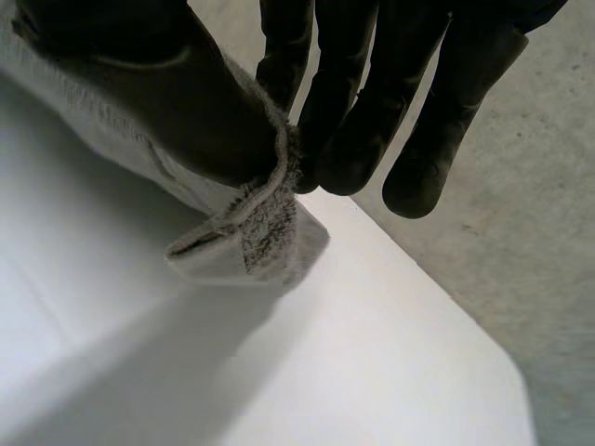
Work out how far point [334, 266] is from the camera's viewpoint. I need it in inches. 20.5 inches
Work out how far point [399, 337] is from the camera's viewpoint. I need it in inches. 19.4 inches
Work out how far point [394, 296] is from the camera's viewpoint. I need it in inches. 21.7 inches
